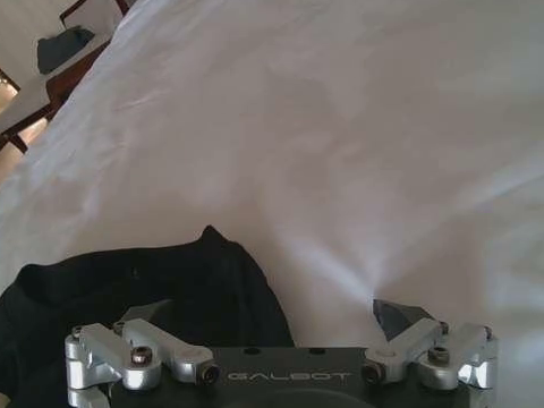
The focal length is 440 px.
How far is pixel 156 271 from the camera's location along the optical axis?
10.90 inches

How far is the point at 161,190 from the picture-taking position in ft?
1.227

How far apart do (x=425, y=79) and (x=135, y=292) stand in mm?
228

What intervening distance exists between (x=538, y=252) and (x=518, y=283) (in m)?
0.016

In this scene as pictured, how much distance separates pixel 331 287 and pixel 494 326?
74mm

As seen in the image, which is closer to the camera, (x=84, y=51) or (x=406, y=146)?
(x=406, y=146)

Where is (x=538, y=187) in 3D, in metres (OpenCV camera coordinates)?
(0.114, -0.007, 0.195)

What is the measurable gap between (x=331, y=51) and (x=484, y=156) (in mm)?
196

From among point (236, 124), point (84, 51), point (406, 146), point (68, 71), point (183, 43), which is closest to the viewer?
point (406, 146)

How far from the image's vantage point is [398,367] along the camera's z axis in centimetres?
11.9

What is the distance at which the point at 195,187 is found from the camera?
34.8cm

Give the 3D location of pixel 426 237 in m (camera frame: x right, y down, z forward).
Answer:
(0.071, 0.016, 0.208)

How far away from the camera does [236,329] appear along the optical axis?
21.8cm

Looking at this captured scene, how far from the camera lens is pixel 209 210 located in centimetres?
31.7

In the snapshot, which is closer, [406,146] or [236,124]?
[406,146]

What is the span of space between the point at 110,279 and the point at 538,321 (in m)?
0.244

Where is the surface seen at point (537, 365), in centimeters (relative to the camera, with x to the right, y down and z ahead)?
(8.9, 5.4, 15.1)

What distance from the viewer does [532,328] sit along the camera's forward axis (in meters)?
0.159

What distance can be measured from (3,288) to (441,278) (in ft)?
1.252

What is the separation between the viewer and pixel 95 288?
0.974 ft

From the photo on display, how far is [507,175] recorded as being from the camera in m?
0.207

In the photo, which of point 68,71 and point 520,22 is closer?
point 520,22

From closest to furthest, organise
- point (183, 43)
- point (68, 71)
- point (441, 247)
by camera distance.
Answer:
point (441, 247)
point (183, 43)
point (68, 71)
